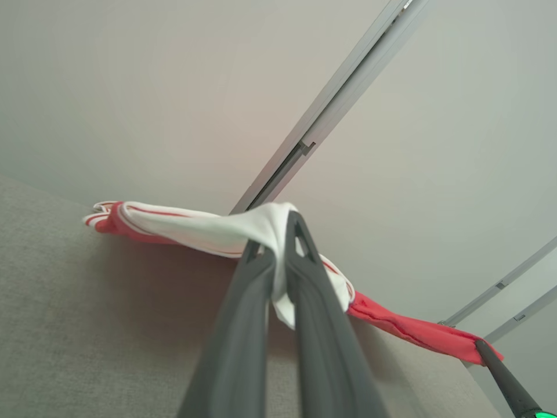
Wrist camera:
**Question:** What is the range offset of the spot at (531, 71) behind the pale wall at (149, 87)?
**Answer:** Estimated 11.6 centimeters.

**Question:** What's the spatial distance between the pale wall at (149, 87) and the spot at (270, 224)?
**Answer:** About 47.8 centimeters, straight-line.

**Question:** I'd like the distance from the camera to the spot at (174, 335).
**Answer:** The spot at (174, 335) sits about 23.9 centimeters away.

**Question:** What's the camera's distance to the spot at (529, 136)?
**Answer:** 68.7 centimeters, roughly.

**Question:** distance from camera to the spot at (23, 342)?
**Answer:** About 17.3 centimeters from the camera.

